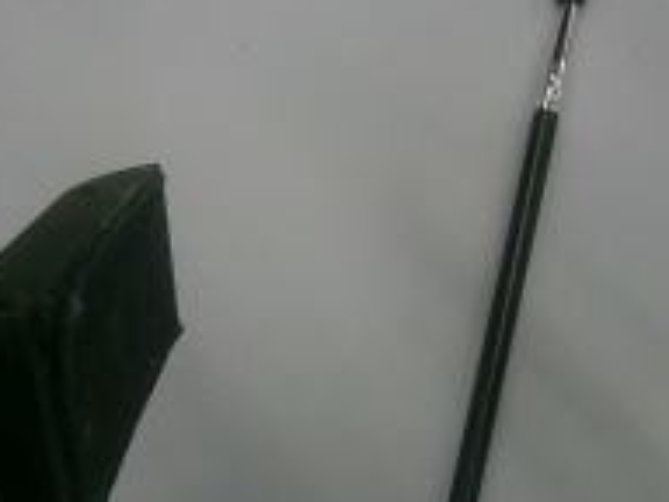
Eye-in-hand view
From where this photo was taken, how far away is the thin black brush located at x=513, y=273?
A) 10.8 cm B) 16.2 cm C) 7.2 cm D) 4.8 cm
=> B)
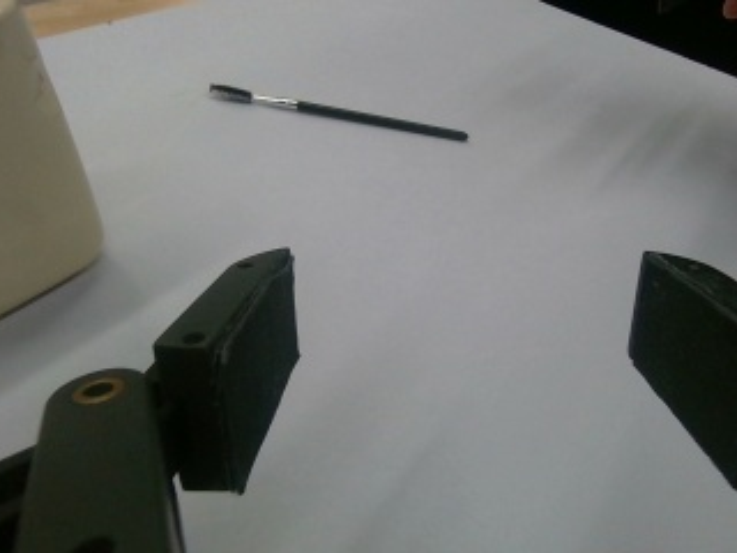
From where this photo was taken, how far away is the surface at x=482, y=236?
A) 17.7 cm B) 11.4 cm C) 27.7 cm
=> C)
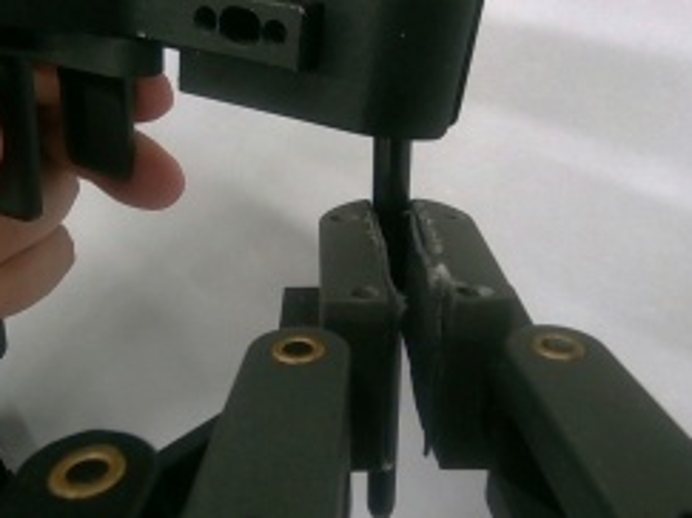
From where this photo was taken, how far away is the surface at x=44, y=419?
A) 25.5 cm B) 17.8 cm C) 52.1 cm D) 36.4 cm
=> A)
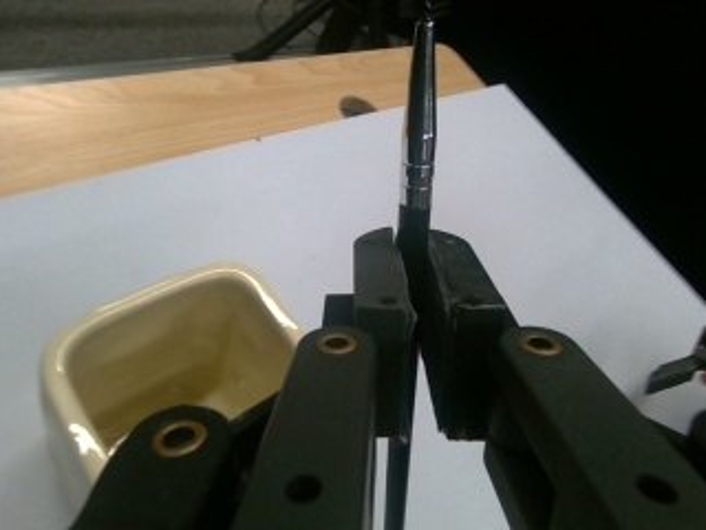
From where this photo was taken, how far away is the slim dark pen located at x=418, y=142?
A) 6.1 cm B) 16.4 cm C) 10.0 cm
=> C)
